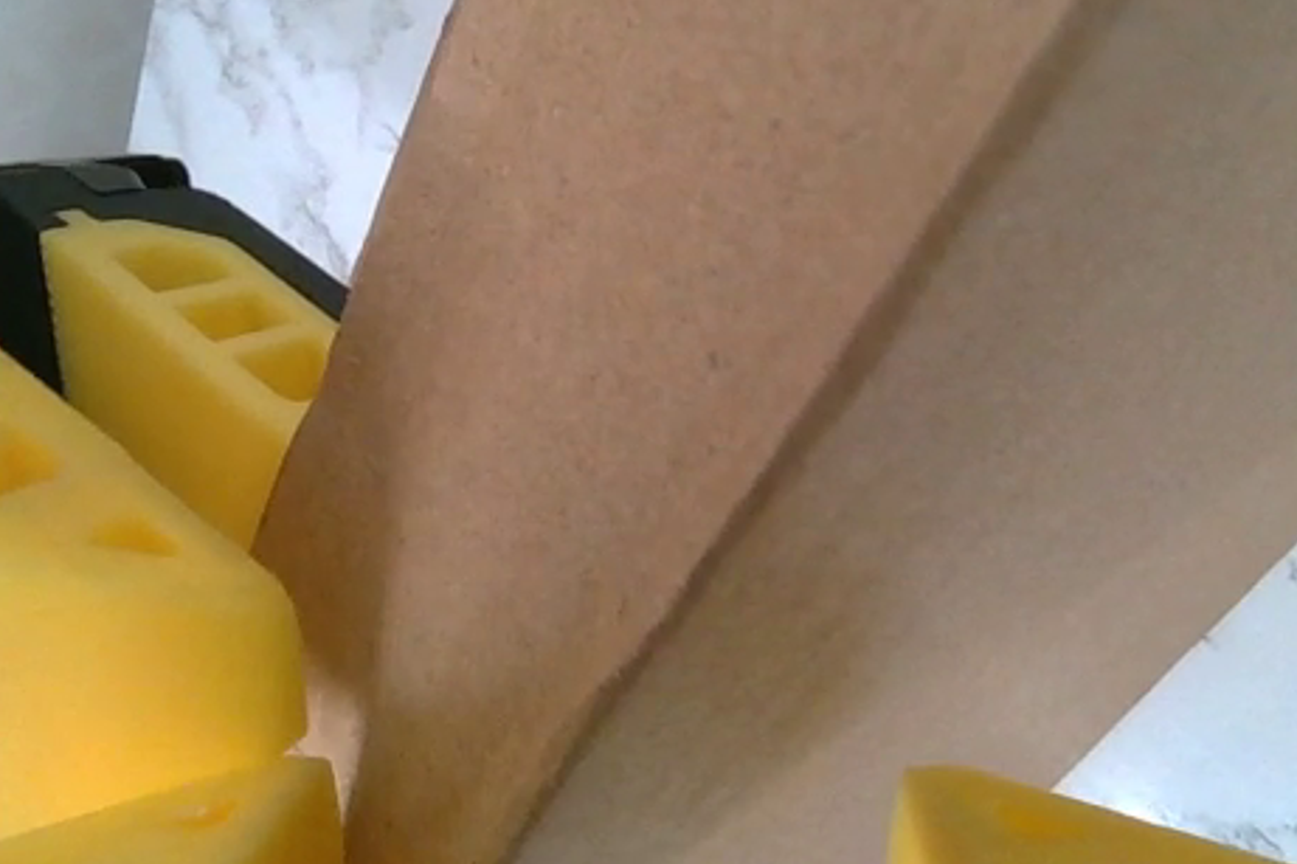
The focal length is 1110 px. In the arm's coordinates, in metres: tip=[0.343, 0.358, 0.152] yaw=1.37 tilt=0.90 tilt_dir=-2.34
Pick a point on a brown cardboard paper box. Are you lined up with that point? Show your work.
Brown cardboard paper box: at (952, 192)
Going straight down, the gripper lands at: (617, 814)
Error right in the image ≈ 0.040 m
Error up in the image ≈ 0.046 m
Image right, in the arm's axes = (cos(yaw), sin(yaw)) = (cos(1.37), sin(1.37)) = (0.199, 0.980)
Image up, in the arm's axes = (-sin(yaw), cos(yaw)) = (-0.980, 0.199)
Move = error right × image right + error up × image up = 0.040 × (0.199, 0.980) + 0.046 × (-0.980, 0.199) = (-0.037, 0.048) m
New position = tip + move = (0.343, 0.358) + (-0.037, 0.048) = (0.306, 0.406) m
Length of the move = √((-0.037)² + 0.048²) = 0.061 m
Lined up (within 0.02 m)? 0.061 ≥ 0.02, so no
